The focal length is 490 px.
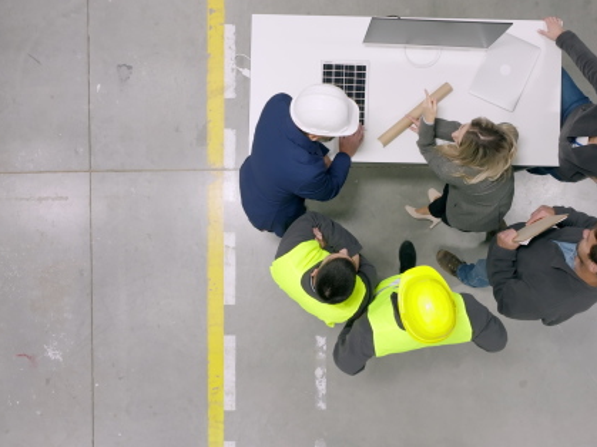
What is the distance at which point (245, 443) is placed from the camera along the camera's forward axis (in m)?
3.85

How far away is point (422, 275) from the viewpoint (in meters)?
2.61

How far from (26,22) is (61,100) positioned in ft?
2.29

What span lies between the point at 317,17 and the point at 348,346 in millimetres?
1970

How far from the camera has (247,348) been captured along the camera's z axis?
3.87 m

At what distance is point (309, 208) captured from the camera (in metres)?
3.91

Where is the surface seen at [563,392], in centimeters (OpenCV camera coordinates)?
(210, 134, 387)

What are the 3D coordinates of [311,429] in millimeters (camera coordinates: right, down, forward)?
(101, 1622, 3843)

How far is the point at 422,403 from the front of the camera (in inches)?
152

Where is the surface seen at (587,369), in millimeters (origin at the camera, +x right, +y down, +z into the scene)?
(2296, 1159, 3885)

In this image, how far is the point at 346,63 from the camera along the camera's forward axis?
9.61ft

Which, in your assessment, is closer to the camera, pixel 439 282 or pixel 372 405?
pixel 439 282

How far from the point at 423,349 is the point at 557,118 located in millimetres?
1966

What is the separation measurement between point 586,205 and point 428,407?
6.76 ft

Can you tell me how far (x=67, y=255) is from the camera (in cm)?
387

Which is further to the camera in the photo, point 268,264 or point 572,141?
point 268,264

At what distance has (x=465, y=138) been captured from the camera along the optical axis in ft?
8.48

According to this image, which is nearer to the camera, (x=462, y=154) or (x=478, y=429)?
(x=462, y=154)

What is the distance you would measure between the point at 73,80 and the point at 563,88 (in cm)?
359

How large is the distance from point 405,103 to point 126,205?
231cm

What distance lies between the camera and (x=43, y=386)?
12.6ft
